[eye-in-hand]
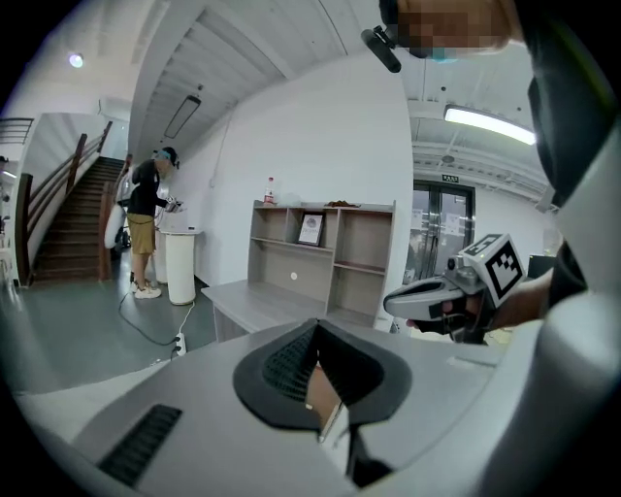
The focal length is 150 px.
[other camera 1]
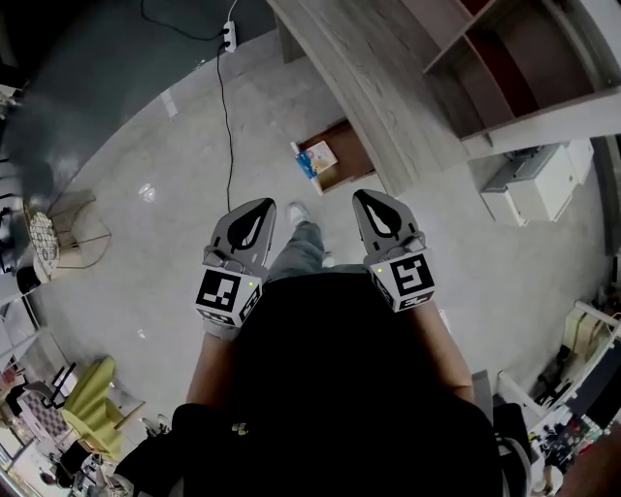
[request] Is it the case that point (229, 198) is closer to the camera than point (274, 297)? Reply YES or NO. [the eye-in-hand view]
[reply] NO
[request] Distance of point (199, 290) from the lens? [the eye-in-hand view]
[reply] Approximately 1.526 meters.
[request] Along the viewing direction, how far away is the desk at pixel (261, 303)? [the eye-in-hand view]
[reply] Depth: 0.764 meters.
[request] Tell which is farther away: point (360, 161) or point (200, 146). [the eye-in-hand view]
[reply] Point (200, 146) is further.
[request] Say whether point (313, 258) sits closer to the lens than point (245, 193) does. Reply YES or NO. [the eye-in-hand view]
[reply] YES
